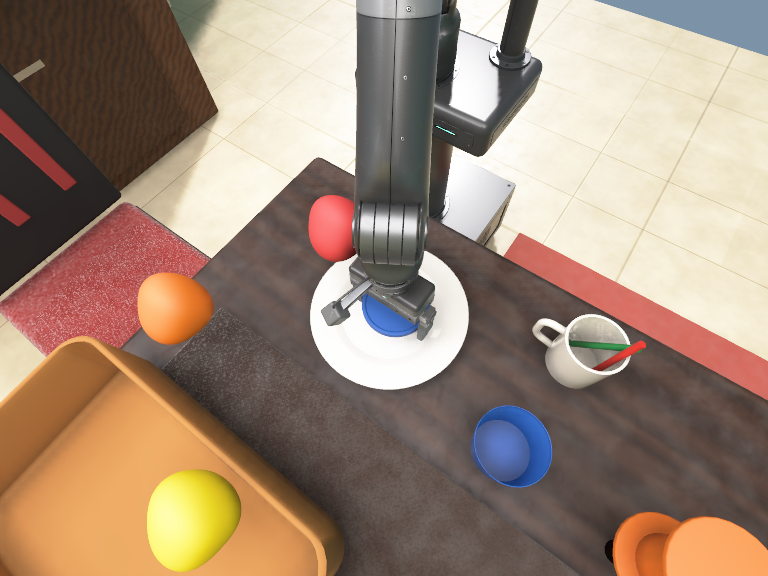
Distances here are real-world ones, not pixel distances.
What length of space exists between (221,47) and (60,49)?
3.508 feet

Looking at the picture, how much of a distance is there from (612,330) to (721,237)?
4.856ft

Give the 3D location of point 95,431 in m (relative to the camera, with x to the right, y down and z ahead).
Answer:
(-0.422, 0.210, 0.593)

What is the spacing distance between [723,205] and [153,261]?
212.1cm

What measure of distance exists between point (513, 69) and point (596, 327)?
0.583m

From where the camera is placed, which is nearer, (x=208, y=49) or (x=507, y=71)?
(x=507, y=71)

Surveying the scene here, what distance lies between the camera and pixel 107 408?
60.6cm

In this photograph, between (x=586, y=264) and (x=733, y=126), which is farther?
(x=733, y=126)

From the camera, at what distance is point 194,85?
6.019 ft

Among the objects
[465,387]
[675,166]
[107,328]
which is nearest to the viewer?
[465,387]

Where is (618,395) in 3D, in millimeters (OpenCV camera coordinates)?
(354, 162, 612)

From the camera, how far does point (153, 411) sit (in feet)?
1.969

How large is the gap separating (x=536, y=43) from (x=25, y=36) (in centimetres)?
221.6

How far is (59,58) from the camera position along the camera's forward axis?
4.463ft

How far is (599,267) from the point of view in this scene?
1568 mm

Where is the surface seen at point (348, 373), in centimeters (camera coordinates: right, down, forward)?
(-5.4, 13.1, 62.1)

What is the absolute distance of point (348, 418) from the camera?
1.956ft

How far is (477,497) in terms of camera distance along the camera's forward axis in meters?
0.556

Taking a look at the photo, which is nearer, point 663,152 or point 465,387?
point 465,387

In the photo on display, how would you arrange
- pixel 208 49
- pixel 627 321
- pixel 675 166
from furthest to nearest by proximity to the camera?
pixel 208 49 → pixel 675 166 → pixel 627 321

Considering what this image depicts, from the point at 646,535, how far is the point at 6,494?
819mm

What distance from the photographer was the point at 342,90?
206.6cm

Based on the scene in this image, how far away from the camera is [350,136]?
6.298 feet
